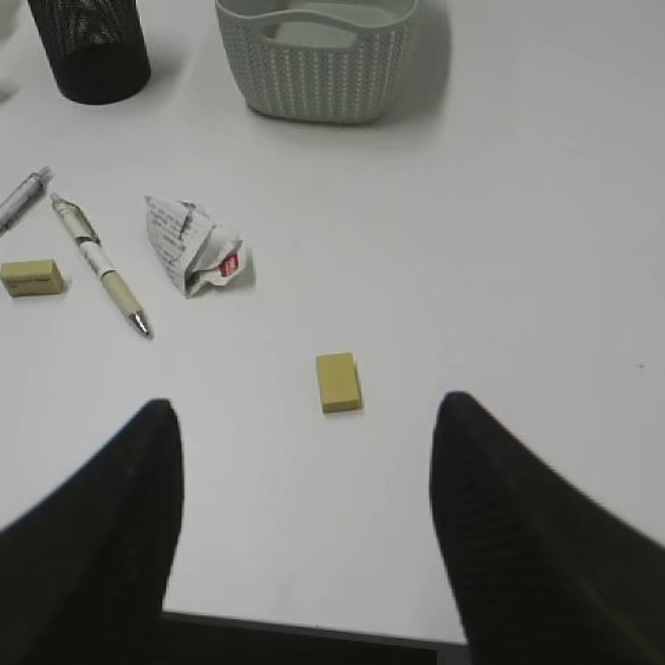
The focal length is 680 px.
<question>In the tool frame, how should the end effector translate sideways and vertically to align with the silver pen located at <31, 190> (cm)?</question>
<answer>18.9cm left, 5.2cm down.</answer>
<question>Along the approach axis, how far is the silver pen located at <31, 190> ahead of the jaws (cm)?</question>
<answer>Approximately 37.8cm.</answer>
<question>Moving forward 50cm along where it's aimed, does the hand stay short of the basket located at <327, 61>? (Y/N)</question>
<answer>N.</answer>
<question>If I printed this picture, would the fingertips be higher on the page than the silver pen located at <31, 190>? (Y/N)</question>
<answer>N.</answer>
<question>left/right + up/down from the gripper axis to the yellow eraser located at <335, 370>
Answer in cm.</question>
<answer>1.9cm right, 11.7cm down.</answer>
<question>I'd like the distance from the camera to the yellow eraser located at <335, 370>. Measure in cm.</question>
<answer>Approximately 38.1cm.</answer>
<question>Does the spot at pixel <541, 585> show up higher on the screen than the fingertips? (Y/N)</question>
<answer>N.</answer>
